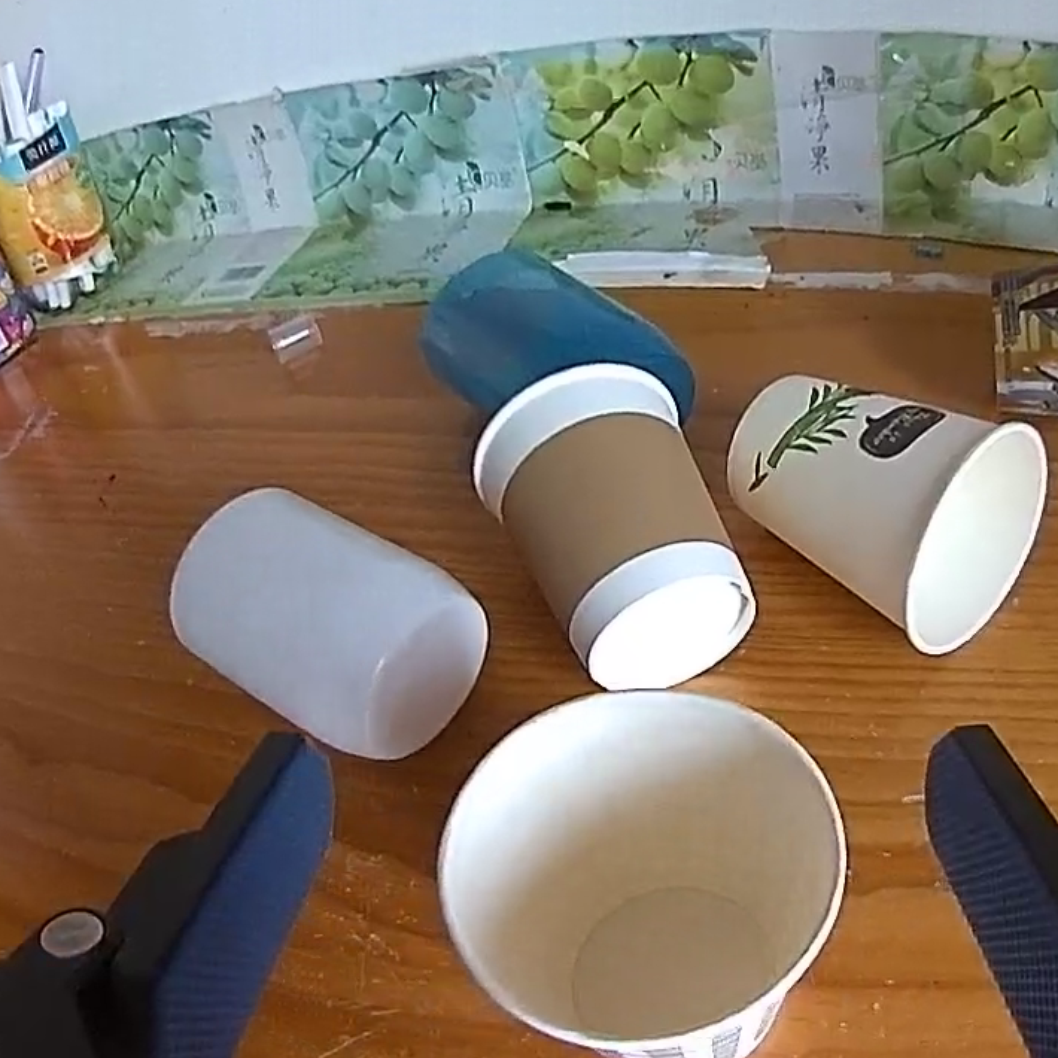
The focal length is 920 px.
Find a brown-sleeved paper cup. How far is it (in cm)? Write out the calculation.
Position in the image: (589, 480)
Endpoints: (531, 571), (704, 484)
Apparent size = sqrt((704 - 531)^2 + (571 - 484)^2) = 194 px
Actual size ≈ 5.6 cm
Depth = focal length * actual size / apparent size = 920 * 5.6 / 194 = 26.6 cm
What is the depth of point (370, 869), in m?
0.241
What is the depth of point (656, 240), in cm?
49.0
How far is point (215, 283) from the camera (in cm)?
54.3
